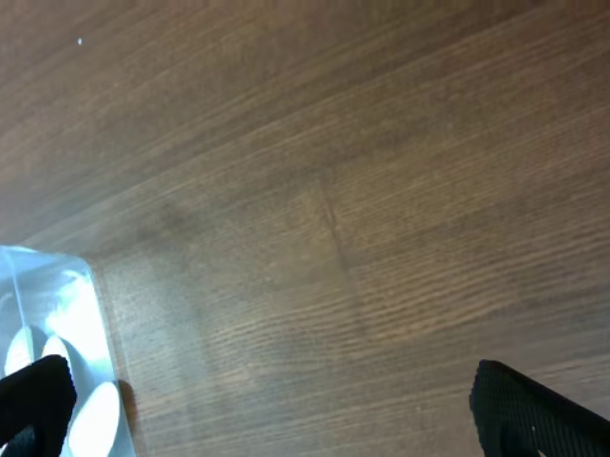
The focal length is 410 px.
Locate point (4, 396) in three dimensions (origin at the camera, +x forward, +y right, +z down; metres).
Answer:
(0.068, -0.053, 0.030)

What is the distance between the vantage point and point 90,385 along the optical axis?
0.27 m

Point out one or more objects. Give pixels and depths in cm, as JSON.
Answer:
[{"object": "containers", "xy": [60, 324], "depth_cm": 28.0}]

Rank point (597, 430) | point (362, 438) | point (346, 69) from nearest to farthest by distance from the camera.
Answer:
point (597, 430) → point (362, 438) → point (346, 69)

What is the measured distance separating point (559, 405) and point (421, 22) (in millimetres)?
221

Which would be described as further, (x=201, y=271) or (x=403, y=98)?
(x=201, y=271)

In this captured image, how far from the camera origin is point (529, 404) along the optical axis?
7.8 centimetres

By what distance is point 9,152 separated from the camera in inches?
12.16

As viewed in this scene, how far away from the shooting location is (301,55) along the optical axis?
0.25 meters

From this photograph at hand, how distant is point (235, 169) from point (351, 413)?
0.16m

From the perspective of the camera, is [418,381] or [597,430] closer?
[597,430]

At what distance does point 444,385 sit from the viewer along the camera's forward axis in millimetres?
217

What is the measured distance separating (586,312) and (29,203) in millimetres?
361

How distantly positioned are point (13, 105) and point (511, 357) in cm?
38.8

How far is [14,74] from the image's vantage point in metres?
0.32

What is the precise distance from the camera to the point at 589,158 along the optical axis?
0.691 feet

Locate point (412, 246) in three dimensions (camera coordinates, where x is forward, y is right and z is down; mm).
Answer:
(227, 57, 10)

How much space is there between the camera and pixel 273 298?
0.24 m
